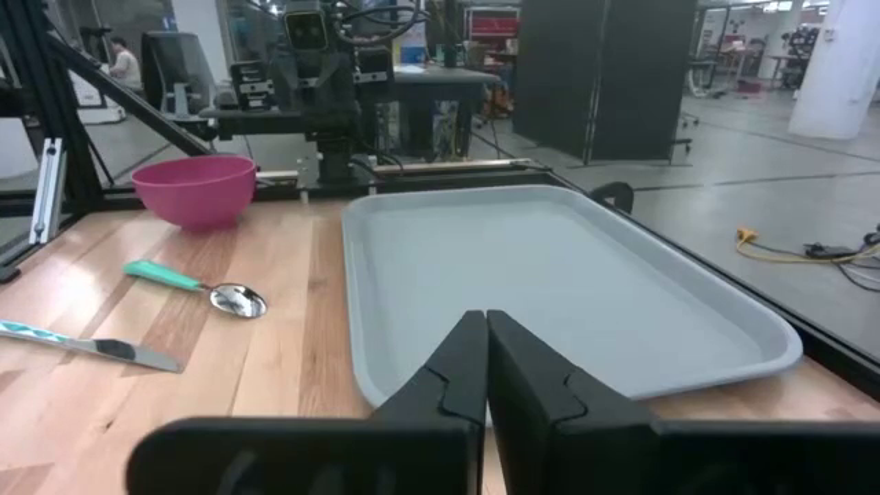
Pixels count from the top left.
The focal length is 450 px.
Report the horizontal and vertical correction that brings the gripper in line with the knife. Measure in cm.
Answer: Left: 27.9 cm; down: 14.3 cm.
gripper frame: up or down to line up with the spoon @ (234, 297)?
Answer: Down.
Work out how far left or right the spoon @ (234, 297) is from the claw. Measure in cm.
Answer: Left: 20.4 cm.
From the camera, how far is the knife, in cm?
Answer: 35.7 cm.
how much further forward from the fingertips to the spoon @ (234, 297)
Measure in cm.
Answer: 27.8 cm.
